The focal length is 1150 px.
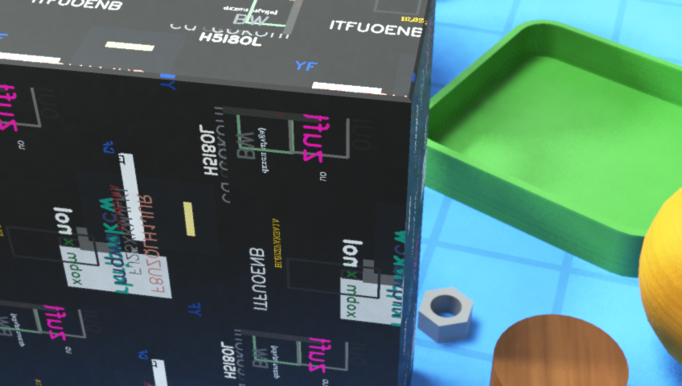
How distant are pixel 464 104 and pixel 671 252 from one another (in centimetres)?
14.6

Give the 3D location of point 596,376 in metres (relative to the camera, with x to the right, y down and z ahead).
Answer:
(0.060, 0.043, 0.271)

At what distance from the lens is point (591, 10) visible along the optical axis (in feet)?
1.72

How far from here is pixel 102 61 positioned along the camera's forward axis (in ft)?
0.78

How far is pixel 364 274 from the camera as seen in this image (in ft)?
0.86

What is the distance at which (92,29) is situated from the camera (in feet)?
0.81

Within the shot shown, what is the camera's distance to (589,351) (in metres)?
0.28

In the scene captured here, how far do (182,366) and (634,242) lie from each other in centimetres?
16.7

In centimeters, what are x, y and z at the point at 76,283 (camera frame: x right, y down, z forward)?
(-6.5, 2.2, 27.9)

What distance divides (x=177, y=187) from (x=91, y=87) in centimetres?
3.0

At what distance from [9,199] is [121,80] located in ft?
0.16

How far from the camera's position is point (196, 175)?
0.821 ft

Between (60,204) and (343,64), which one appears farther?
(60,204)

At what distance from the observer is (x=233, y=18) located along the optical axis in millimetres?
251

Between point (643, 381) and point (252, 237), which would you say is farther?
point (643, 381)

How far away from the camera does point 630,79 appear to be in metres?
0.47

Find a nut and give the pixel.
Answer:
(448,305)

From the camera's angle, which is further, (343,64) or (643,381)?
(643,381)
